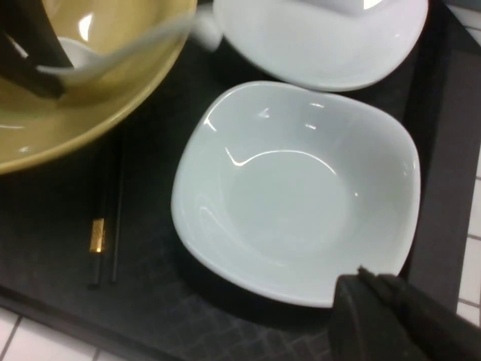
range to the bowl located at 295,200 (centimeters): 26.9
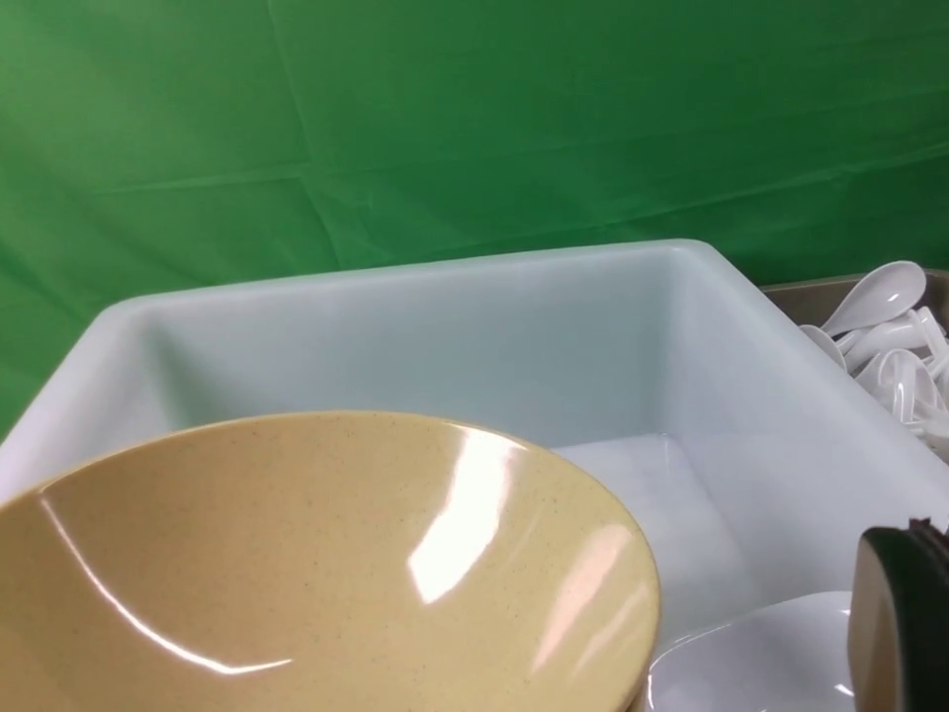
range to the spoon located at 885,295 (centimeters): 69.3
